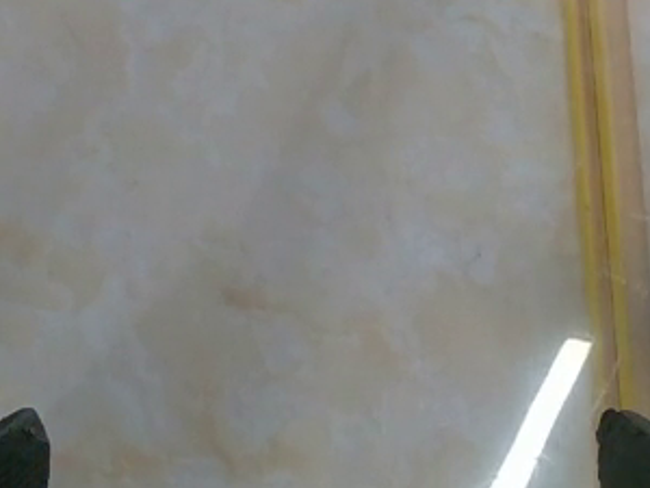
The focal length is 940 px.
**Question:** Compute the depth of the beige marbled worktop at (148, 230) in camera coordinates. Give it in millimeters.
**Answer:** 345 millimeters

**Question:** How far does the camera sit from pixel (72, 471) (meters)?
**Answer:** 0.316 meters

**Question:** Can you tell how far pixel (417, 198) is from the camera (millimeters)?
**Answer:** 383 millimeters

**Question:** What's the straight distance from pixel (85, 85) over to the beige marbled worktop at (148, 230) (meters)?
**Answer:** 0.059 meters

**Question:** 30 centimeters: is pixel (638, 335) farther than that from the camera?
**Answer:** yep

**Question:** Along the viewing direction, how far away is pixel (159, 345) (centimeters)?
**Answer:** 33.6 centimeters

